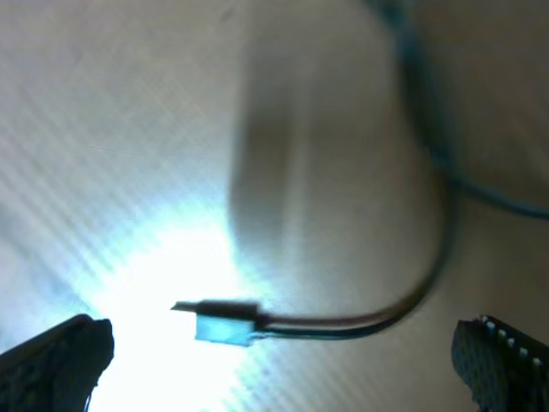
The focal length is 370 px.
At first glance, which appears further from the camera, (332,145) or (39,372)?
(332,145)

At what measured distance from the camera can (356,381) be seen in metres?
0.179

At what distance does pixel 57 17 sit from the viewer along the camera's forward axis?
0.162 meters

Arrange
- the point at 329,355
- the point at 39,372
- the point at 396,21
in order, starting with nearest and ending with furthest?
the point at 39,372 < the point at 396,21 < the point at 329,355

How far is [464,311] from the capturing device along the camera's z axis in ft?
0.565

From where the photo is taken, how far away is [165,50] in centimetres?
16.2

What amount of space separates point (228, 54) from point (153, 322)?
12.8 cm

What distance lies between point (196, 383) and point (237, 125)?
0.412 feet

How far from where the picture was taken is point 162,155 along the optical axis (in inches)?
6.61

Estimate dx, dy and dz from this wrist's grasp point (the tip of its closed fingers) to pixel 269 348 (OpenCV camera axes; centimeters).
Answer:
(-0.4, 3.4, 8.3)

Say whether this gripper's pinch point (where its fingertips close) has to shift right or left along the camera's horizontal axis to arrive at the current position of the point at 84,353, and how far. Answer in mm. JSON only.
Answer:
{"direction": "left", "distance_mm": 46}

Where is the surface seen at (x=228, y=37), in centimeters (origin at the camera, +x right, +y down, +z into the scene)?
(-2.0, -7.3, 16.0)

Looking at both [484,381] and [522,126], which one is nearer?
[484,381]

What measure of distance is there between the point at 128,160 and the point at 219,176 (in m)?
0.041

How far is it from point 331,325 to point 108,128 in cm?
13.6

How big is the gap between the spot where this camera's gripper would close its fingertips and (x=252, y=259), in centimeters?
7.9

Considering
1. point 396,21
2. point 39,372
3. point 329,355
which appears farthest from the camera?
point 329,355

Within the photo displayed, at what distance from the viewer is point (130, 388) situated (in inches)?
7.22

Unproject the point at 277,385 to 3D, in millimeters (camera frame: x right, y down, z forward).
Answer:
(1, 87, 180)

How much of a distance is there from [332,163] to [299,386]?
0.357ft

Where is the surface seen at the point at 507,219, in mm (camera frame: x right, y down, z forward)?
(106, 6, 166)

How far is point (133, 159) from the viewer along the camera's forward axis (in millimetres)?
169

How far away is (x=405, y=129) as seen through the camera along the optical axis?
0.162 m

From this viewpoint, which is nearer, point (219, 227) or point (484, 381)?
point (484, 381)

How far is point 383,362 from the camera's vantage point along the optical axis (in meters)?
0.177

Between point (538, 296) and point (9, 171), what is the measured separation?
0.827 feet

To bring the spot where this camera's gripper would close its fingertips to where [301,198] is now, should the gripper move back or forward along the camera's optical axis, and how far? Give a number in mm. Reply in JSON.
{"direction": "forward", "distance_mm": 73}
